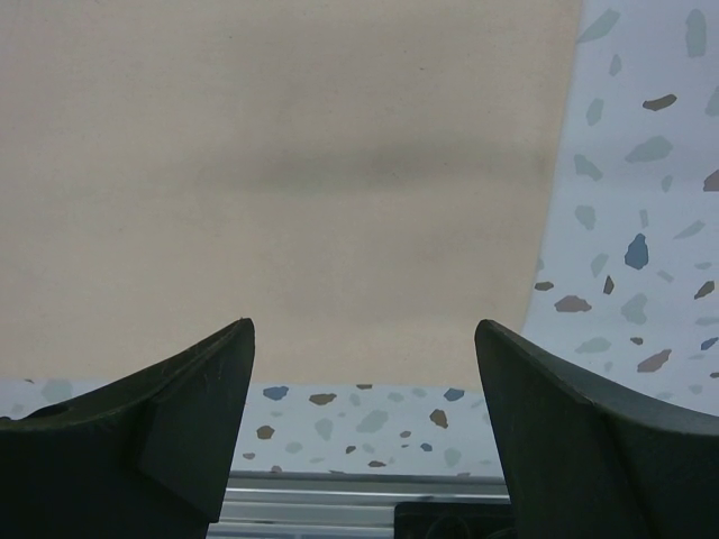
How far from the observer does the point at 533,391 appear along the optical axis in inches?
3.84

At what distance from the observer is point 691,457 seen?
0.050 m

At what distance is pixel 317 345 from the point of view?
277 mm

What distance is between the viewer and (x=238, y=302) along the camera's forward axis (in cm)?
26.3

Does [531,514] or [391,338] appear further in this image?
[391,338]

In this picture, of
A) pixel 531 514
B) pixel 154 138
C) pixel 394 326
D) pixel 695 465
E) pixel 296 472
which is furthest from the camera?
pixel 296 472

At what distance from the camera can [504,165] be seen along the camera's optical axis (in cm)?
21.6

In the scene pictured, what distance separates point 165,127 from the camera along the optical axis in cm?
21.3

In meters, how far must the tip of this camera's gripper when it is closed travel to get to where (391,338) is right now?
0.125

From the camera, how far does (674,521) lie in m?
0.058

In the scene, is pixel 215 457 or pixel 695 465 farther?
pixel 215 457

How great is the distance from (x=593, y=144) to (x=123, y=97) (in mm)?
226

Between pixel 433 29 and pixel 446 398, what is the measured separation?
21.9cm

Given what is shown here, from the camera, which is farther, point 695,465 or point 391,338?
point 391,338

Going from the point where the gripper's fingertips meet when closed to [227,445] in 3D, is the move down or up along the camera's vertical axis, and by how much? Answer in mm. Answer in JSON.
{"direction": "down", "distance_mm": 28}

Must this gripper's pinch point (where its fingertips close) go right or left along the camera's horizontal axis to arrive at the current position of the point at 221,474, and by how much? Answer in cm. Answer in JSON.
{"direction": "left", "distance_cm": 3.7}

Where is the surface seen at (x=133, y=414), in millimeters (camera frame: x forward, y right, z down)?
(73, -39, 23)

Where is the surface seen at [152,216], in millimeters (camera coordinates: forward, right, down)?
(237, -117, -32)

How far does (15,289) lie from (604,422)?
0.320 metres

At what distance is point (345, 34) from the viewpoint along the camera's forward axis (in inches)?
7.49

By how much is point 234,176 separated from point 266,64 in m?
0.057

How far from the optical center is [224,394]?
117mm

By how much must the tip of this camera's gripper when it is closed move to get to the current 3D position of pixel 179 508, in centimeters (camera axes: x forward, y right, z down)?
(-5.9, -3.8, 3.0)

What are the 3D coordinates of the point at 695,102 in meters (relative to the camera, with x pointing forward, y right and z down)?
(0.200, 0.150, -0.079)

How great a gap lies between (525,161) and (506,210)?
26mm

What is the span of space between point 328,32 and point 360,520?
35.8 cm

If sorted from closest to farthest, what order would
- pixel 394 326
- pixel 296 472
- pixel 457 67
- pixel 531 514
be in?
pixel 531 514, pixel 457 67, pixel 394 326, pixel 296 472
